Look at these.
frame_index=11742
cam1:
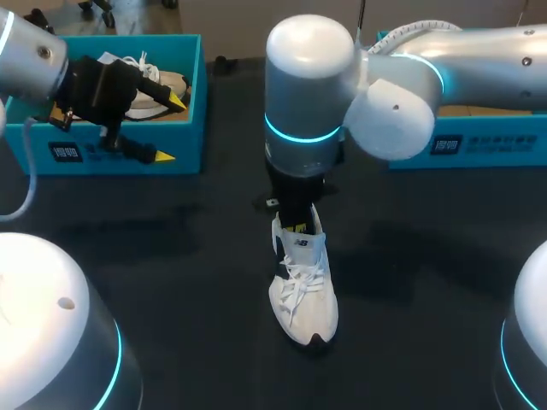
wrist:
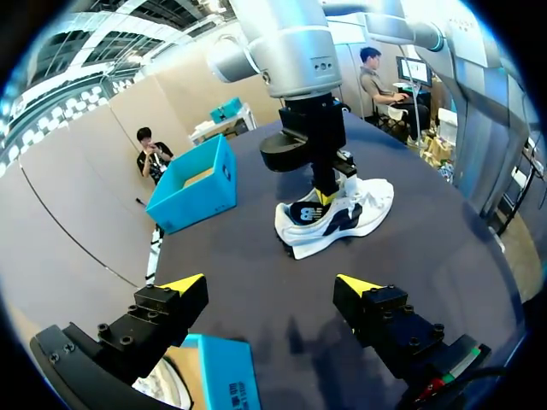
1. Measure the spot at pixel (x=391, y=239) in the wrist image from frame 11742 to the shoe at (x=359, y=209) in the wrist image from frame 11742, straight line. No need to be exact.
It comes to 4 in.
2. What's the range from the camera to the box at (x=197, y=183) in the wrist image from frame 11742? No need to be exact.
I'd estimate 19 in.
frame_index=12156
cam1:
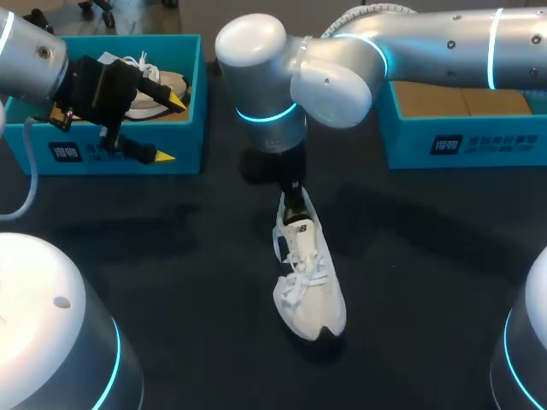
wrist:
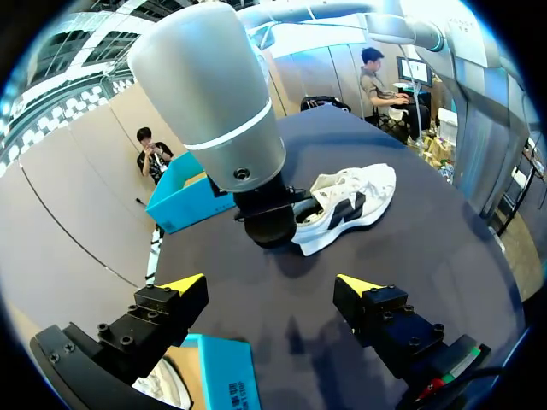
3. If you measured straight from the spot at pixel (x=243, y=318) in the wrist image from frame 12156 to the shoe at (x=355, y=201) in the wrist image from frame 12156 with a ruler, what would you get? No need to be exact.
Around 13 in.
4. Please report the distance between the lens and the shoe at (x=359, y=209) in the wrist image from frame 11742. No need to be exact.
About 13 in.
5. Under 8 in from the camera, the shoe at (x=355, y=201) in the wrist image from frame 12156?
nope
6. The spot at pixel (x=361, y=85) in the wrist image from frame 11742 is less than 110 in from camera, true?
yep
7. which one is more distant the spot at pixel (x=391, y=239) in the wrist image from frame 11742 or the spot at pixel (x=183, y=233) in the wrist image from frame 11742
The spot at pixel (x=183, y=233) in the wrist image from frame 11742, it's more distant.
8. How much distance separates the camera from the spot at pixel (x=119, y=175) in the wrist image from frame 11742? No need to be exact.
Estimated at 60 in.
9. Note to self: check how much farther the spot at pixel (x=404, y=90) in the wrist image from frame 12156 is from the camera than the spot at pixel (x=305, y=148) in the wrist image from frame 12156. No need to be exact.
It's 34 in farther away.
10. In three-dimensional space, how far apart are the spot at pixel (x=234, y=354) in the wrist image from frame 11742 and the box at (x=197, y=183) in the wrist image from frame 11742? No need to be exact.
I'd say 17 in.
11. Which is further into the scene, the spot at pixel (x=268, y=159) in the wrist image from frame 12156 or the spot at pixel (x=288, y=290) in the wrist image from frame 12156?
That's the spot at pixel (x=288, y=290) in the wrist image from frame 12156.
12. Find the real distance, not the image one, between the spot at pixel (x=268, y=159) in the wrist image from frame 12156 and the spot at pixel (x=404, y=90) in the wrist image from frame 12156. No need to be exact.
Looks like 109 in.
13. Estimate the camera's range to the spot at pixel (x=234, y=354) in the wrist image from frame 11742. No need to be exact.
Its depth is about 9 in.
